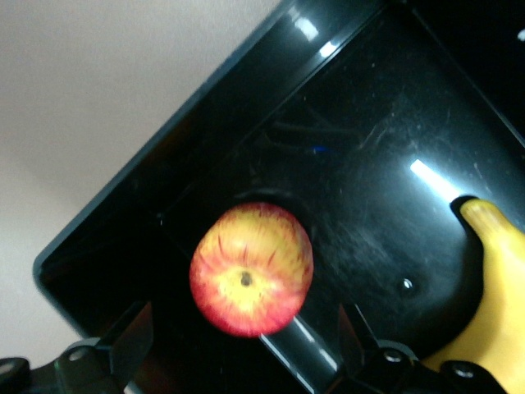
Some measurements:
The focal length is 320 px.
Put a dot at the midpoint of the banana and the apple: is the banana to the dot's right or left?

right

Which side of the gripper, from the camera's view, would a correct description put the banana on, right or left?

right

